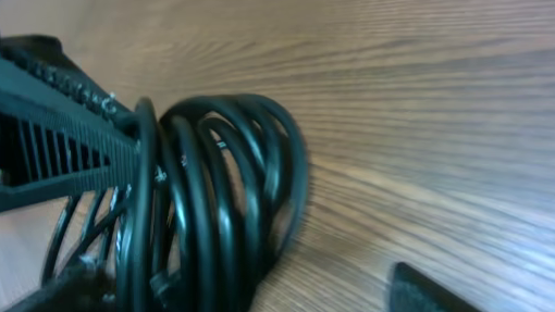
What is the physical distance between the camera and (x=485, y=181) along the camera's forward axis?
23.6 centimetres

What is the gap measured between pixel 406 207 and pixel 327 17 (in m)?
0.22

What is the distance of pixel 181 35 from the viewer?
20.99 inches

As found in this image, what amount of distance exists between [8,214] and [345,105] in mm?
716

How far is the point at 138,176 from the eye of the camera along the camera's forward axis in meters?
0.11

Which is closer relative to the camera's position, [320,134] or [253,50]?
[320,134]

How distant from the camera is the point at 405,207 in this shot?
258 millimetres

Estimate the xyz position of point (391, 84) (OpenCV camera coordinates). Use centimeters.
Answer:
(9.4, -6.0, 30.0)

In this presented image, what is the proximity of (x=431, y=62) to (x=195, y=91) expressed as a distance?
0.935ft

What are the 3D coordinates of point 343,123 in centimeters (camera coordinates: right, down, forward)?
(5.7, -2.9, 31.2)

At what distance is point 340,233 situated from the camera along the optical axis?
0.28 meters

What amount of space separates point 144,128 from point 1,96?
50 mm

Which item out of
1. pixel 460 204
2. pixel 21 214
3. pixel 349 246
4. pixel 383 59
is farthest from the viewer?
pixel 21 214

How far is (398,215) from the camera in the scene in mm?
258

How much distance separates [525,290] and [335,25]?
27.0 cm

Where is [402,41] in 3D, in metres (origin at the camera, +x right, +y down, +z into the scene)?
(0.107, -0.099, 0.310)

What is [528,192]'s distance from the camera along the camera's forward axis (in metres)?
0.22

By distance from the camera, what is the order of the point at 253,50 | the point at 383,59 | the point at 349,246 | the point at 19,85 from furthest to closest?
the point at 253,50 > the point at 383,59 > the point at 349,246 > the point at 19,85

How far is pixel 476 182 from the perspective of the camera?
0.24 m

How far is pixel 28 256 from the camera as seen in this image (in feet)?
1.81

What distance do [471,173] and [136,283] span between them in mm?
223
